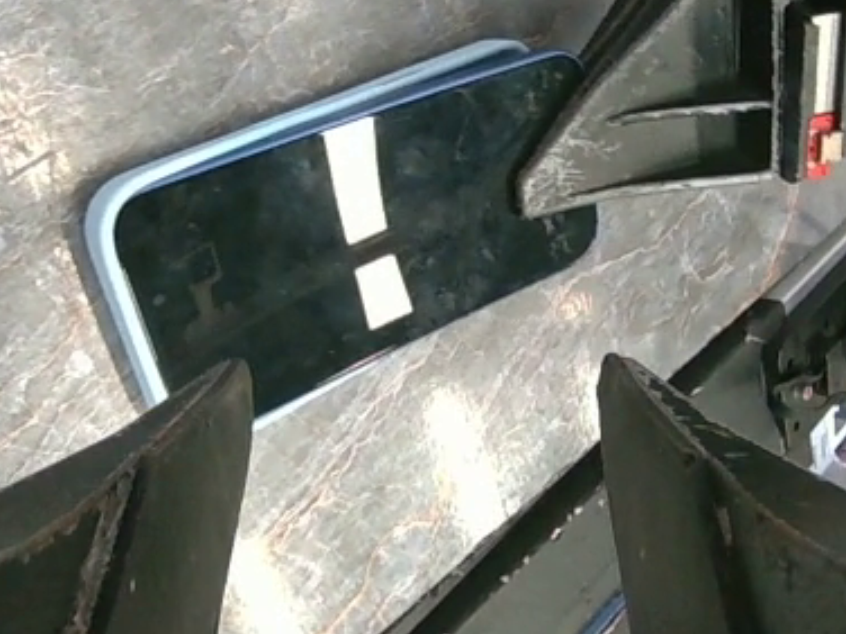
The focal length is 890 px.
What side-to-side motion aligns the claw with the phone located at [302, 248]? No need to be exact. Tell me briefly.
Estimate: 33 mm to the left.

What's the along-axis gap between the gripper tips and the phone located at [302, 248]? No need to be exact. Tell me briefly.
74 mm or so.

